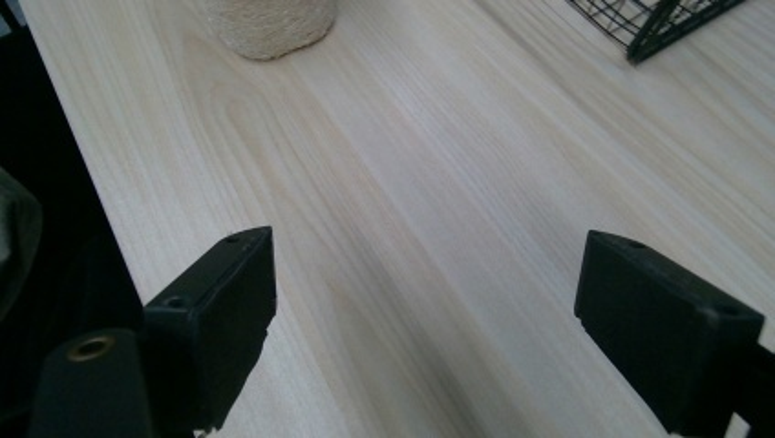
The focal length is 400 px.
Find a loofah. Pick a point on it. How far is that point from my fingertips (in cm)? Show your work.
Where the fingertips would meet: pixel (418, 241), depth ≈ 11.2 cm
Loofah: pixel (265, 28), depth ≈ 18.3 cm
Ahead = object depth - fingertip depth = 18.3 - 11.2 = 7.1 cm
Right of the fingertips ≈ -6.5 cm
Down from the fingertips ≈ -9.5 cm
Distance = √(ahead² + right² + down²) = √(7.1² + (-6.5)² + (-9.5)²) = 13.5 cm
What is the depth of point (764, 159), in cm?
16.8
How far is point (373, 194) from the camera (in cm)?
17.1
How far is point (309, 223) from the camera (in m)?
0.168
